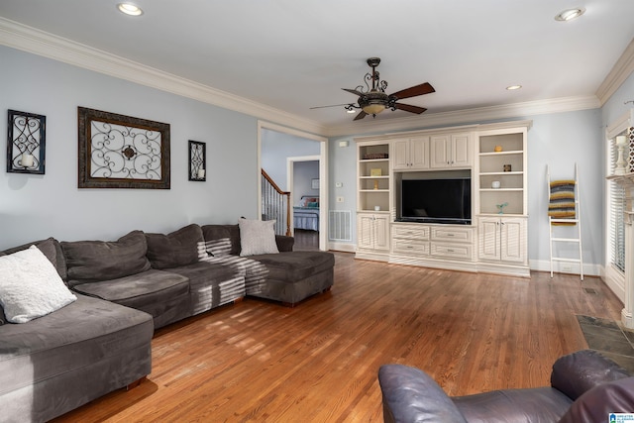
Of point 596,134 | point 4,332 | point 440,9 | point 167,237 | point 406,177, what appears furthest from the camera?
point 406,177

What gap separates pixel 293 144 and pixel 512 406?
887 centimetres

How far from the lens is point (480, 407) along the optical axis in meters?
1.39

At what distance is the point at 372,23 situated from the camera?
2.97m

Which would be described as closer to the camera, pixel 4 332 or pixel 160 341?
pixel 4 332

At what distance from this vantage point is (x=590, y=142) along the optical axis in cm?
523

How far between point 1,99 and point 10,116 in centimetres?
14

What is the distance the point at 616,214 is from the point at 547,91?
187 cm

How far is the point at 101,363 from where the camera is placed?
212 cm

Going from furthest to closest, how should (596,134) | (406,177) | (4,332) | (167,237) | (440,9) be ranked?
(406,177) → (596,134) → (167,237) → (440,9) → (4,332)

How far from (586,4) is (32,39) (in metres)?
4.55

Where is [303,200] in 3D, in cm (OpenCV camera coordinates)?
(-47, -38, 1239)

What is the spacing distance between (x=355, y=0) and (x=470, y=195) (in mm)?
4153

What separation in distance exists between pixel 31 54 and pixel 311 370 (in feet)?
11.8

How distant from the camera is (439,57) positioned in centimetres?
371

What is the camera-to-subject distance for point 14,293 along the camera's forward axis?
2.22 metres

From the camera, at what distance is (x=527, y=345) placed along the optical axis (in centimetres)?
294

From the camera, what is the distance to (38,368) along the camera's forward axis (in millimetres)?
1858

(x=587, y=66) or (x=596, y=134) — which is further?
(x=596, y=134)

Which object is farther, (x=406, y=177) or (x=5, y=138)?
(x=406, y=177)

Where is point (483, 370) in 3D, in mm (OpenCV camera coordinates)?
(1182, 1129, 2516)

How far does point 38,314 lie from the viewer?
7.35 feet

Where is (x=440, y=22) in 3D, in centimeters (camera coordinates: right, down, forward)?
(103, -158, 296)
